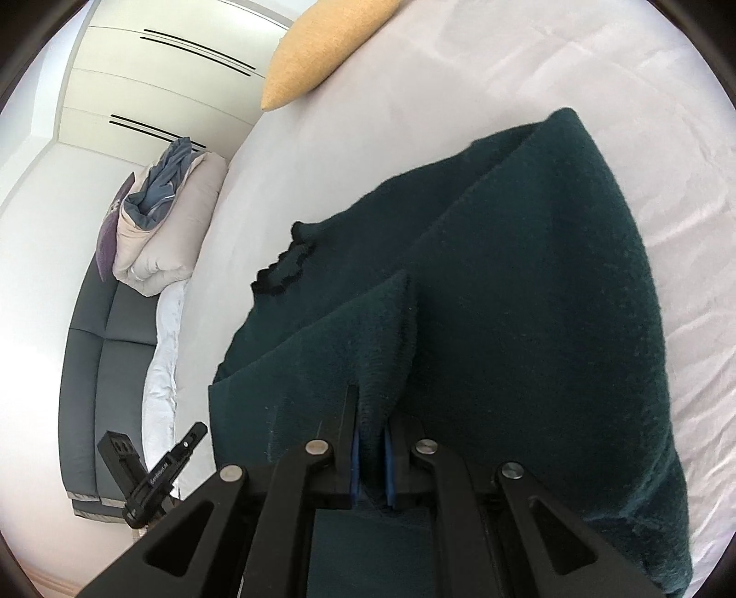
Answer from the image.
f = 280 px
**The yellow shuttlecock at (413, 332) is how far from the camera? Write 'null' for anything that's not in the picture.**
null

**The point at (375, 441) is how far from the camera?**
Depth: 9.7 cm.

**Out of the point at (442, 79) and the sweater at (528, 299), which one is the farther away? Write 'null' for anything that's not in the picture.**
The point at (442, 79).

